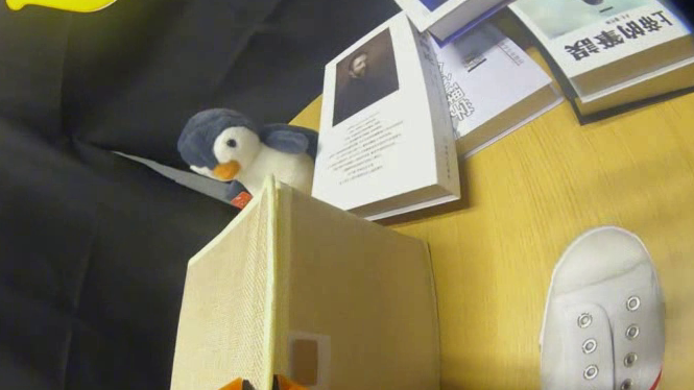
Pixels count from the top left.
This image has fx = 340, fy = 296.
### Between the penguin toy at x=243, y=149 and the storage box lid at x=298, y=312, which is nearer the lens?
Going with the storage box lid.

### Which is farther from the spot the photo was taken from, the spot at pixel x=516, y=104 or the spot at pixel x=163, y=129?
The more distant is the spot at pixel x=163, y=129.

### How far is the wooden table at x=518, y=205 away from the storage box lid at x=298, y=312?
Estimated: 208 millimetres.

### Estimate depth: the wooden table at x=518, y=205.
265 millimetres or so.

